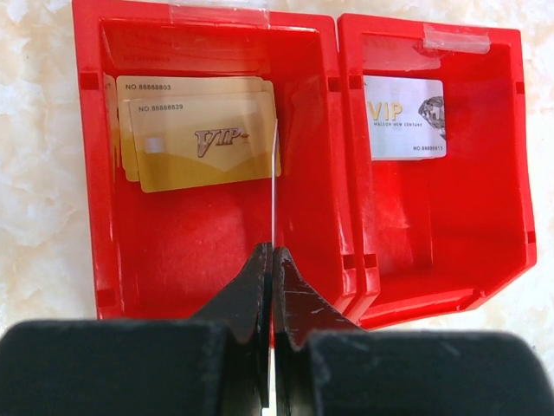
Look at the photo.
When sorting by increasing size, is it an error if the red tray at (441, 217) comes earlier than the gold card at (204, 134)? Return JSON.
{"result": "yes"}

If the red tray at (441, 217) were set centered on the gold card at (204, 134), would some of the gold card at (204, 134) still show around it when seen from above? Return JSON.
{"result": "no"}

